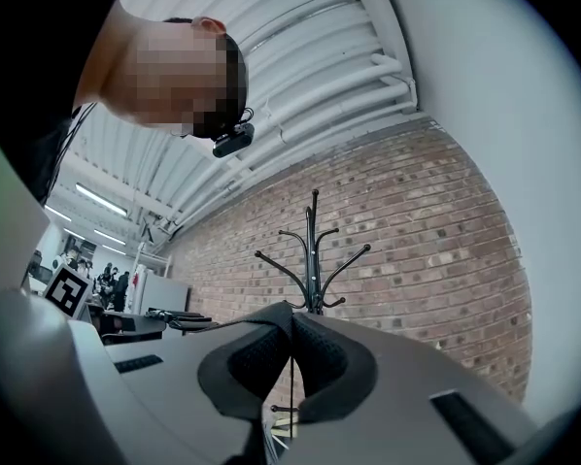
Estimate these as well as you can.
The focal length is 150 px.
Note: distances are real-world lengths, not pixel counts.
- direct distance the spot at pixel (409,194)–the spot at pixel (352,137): 72.6cm
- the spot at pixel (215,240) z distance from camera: 157.3cm
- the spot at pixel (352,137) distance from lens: 105.1cm
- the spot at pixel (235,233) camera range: 137.6cm
